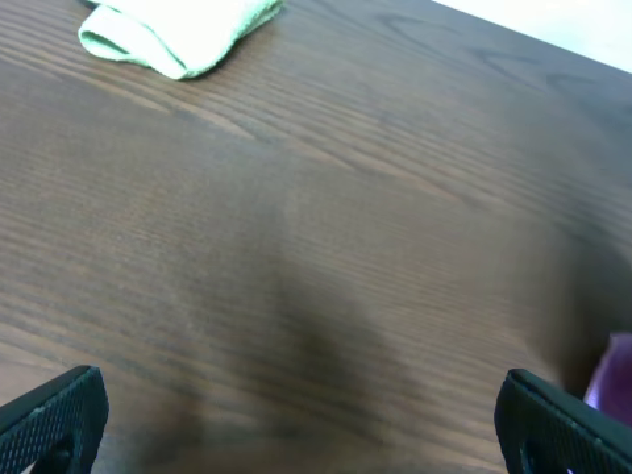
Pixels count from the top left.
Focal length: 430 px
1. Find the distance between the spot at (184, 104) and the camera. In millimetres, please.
296
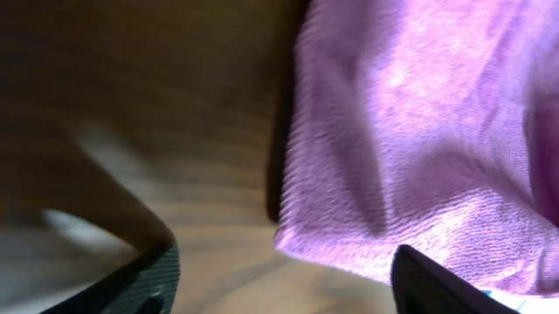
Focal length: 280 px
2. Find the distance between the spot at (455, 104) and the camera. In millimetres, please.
152
